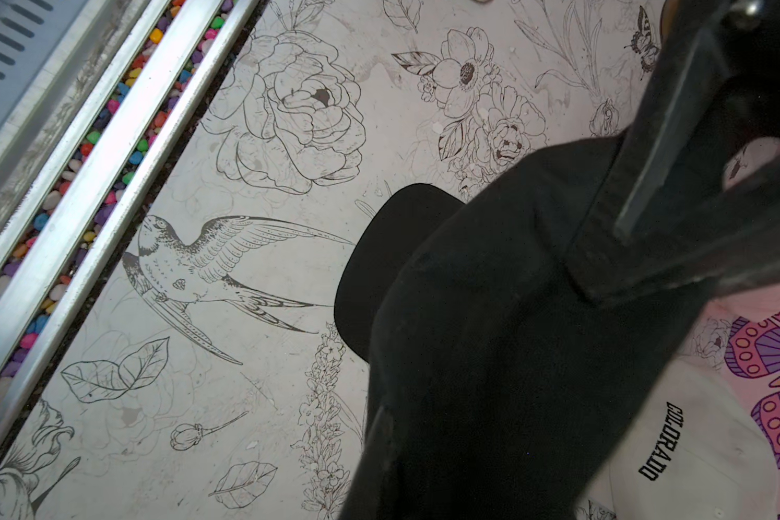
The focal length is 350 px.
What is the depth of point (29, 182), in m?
0.243
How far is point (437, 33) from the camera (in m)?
0.359
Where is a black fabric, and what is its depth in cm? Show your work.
Position in the image: (419, 208)
Opposite edges: (341, 336), (432, 186)
Size in pixels = sqrt((432 - 341)**2 + (336 - 186)**2) = 175 px
Actual size ~ 15.5 cm
Distance = focal length * actual size / size in pixels = 350 * 15.5 / 175 = 31.0 cm
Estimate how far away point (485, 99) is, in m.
0.376
